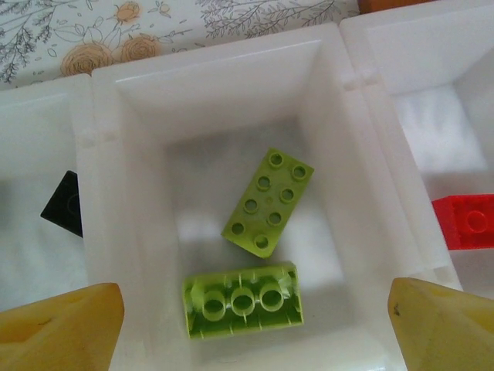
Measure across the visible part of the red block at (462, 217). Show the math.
True size ≈ 3.2 cm
Edges: (462, 195), (464, 249)
Apparent size = √((464 - 462)² + (249 - 195)²) = 54 px
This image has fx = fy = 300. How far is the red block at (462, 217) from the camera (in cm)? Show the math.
Depth = focal length · true size / apparent size = 300 · 3.2 / 54 = 17.8 cm
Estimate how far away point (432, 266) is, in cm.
11.8
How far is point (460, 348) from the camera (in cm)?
6.3
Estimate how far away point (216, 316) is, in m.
0.155
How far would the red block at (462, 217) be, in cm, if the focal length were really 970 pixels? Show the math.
Depth = focal length · true size / apparent size = 970 · 3.2 / 54 = 57.5 cm
